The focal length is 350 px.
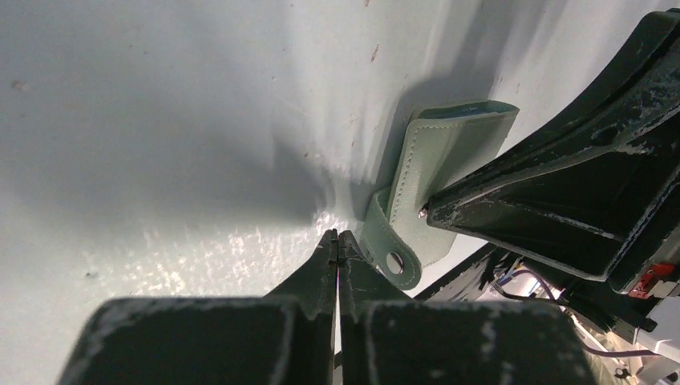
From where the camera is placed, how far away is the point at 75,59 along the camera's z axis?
2.72 inches

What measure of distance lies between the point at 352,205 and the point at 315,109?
0.06 meters

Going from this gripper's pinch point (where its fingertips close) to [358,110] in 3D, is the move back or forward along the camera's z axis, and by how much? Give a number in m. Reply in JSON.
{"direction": "back", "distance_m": 0.020}

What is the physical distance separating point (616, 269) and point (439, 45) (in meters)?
0.12

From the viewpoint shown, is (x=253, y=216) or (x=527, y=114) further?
(x=527, y=114)

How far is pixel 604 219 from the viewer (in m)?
0.15

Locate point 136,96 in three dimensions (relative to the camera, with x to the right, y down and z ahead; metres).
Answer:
(-0.048, -0.022, 0.080)

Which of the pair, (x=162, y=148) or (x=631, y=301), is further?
(x=631, y=301)

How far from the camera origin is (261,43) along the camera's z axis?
9.2cm

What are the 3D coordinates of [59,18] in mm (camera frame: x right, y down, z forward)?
(-53, -33, 65)

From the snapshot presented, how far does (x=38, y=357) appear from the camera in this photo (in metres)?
0.10

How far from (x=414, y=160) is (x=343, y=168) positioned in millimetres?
36

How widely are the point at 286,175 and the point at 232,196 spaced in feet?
0.07

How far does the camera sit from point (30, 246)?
8.3 centimetres

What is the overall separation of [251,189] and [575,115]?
139 mm

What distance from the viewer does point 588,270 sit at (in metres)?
0.15

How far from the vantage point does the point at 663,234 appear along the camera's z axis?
12.7cm

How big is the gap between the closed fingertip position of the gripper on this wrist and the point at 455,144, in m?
0.07

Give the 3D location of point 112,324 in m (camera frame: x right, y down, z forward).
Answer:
(-0.022, 0.012, 0.032)

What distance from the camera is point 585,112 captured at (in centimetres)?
14.4

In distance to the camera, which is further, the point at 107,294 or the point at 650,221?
the point at 650,221

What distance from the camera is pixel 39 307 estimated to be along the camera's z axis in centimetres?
9.3

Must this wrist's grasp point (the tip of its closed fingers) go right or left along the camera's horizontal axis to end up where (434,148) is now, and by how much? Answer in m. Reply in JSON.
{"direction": "right", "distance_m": 0.044}

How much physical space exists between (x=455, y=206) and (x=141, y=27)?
0.14 meters

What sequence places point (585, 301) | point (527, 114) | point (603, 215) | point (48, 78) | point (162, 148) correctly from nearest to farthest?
point (48, 78) < point (162, 148) < point (603, 215) < point (527, 114) < point (585, 301)

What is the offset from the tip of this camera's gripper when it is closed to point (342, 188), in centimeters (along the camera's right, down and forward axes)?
(0.2, -2.1, 0.1)

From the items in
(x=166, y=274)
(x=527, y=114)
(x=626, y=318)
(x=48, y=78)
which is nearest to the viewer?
(x=48, y=78)
